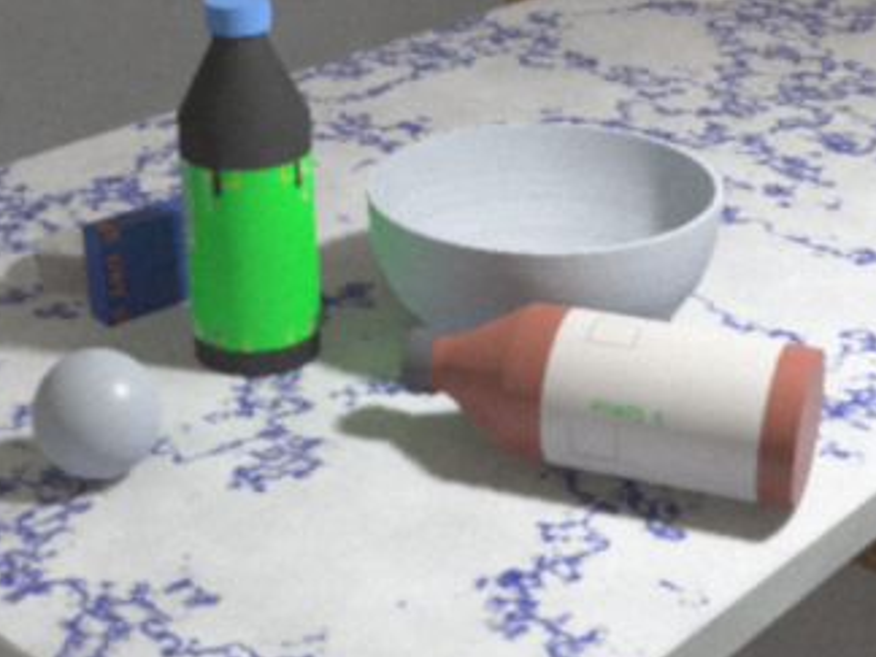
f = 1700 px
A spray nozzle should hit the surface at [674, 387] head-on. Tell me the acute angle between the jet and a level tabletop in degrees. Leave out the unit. 41
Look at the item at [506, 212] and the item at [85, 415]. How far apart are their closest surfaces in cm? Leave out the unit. 13.6
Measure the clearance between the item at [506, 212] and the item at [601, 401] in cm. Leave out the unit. 1.3
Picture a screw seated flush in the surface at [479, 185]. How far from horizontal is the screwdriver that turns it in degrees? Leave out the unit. 15
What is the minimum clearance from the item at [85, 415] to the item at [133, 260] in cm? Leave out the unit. 11.4
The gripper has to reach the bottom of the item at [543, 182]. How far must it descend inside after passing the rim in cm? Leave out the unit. 6.9
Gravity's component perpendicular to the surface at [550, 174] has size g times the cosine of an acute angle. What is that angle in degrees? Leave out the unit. 78
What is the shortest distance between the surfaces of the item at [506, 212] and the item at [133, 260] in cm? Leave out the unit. 9.0
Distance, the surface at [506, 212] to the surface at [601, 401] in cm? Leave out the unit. 25.2
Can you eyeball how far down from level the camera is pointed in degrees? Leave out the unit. 26
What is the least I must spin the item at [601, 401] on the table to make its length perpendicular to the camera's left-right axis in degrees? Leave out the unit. 68
